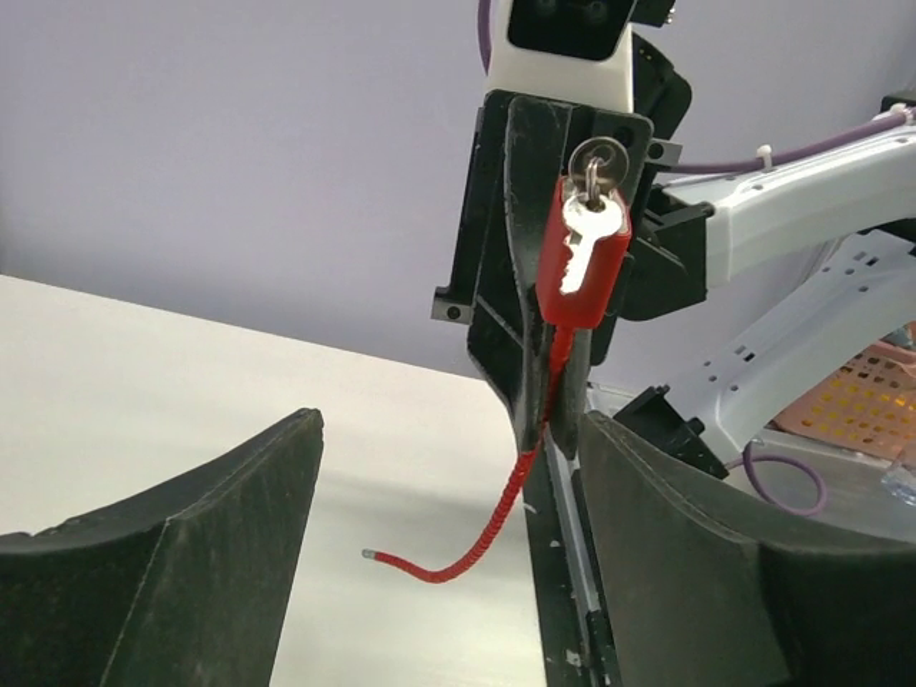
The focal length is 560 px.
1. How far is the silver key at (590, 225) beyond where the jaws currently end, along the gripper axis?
0.033 m.
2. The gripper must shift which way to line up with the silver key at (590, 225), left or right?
From what I can see, right.
